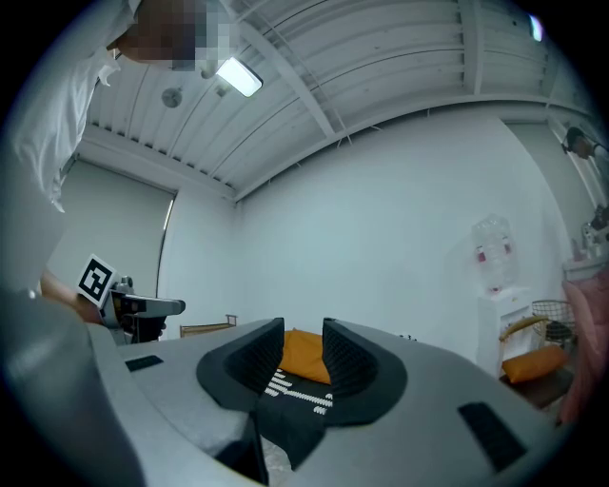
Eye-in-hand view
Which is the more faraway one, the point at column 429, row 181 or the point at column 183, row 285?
Between the point at column 429, row 181 and the point at column 183, row 285, the greater distance from the camera belongs to the point at column 183, row 285.
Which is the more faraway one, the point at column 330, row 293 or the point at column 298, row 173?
Between the point at column 330, row 293 and the point at column 298, row 173, the greater distance from the camera belongs to the point at column 298, row 173.
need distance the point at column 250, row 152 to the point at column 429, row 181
Measured in 3D, the distance from the point at column 250, row 152 to the point at column 429, row 181 is 2.19 m.
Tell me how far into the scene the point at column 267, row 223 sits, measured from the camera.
In this image, the depth of the point at column 267, row 223 is roughly 1.99 m.
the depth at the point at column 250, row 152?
The z-distance from the camera to the point at column 250, row 152 is 1.80 m.
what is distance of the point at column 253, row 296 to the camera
The point at column 253, row 296 sits 1.80 m from the camera.
